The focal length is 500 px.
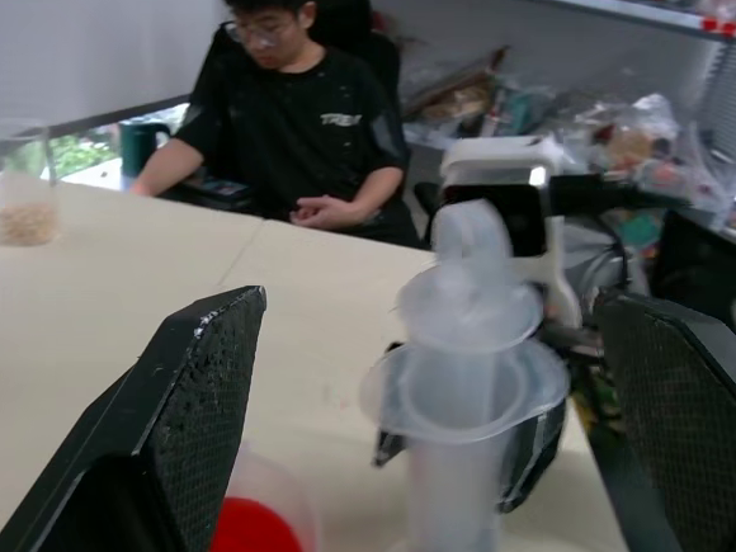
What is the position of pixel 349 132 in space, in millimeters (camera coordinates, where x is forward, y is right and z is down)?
(1120, -41, -322)

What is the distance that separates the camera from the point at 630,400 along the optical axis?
0.087m

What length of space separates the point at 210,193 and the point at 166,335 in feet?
3.189

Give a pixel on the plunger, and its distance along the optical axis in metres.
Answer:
(472, 293), 0.136 metres

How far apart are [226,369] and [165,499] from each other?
0.023m

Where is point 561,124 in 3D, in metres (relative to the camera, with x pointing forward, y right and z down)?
(1.473, 0.581, -0.454)

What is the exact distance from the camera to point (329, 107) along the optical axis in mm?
1103

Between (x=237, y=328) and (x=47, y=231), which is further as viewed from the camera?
(x=47, y=231)

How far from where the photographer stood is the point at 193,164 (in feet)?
3.468

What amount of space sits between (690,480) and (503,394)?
0.210 ft

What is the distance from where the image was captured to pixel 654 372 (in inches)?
3.09

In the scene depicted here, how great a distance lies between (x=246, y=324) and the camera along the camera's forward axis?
0.093 metres

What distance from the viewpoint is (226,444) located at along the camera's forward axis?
3.17 inches

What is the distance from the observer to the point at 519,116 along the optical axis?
154.3 centimetres

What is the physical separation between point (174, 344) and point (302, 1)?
1.097m

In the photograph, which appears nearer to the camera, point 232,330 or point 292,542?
point 232,330

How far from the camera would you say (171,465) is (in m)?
0.063

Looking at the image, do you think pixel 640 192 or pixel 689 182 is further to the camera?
pixel 689 182
